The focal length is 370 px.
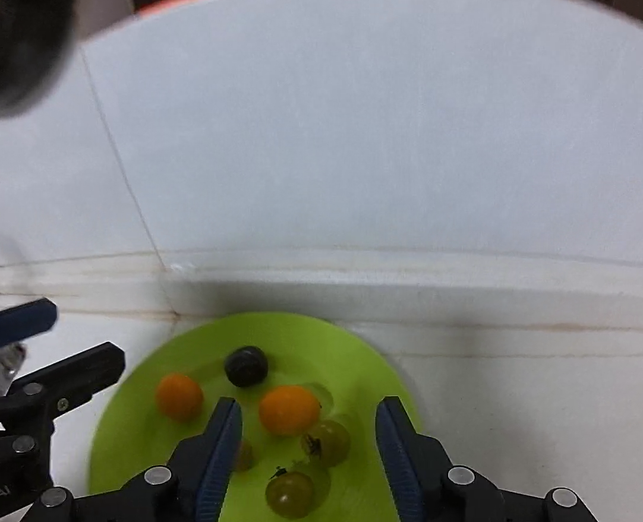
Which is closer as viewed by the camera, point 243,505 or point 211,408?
point 243,505

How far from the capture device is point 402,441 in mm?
87

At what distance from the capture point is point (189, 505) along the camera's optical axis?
0.063m

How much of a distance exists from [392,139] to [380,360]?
0.138 metres

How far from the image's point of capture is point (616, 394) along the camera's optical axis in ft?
0.655

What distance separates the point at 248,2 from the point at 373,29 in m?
0.067

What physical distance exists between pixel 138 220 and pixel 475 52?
26.2 centimetres

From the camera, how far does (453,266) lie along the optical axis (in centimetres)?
25.1

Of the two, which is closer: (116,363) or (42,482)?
(42,482)

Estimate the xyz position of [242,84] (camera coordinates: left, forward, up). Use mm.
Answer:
(44, 192, 103)

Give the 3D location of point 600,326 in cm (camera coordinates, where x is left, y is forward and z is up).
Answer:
(-24.1, 24.5, -4.7)

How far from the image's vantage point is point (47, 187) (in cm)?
25.1

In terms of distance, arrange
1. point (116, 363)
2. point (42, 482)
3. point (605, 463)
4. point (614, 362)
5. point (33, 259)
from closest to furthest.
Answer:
point (42, 482)
point (116, 363)
point (605, 463)
point (614, 362)
point (33, 259)

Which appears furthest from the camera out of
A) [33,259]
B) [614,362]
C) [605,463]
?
[33,259]

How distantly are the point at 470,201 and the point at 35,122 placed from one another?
0.325 meters

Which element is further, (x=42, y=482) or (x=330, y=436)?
(x=330, y=436)

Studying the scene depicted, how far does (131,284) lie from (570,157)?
0.353 meters

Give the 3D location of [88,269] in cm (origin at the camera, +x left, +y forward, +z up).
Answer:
(22.8, 30.8, -0.2)

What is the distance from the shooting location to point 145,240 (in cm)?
27.9

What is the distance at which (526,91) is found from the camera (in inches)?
6.64

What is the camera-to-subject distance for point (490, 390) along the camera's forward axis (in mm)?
224

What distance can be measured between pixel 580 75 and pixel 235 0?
7.68 inches

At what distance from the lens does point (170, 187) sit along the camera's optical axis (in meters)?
0.243
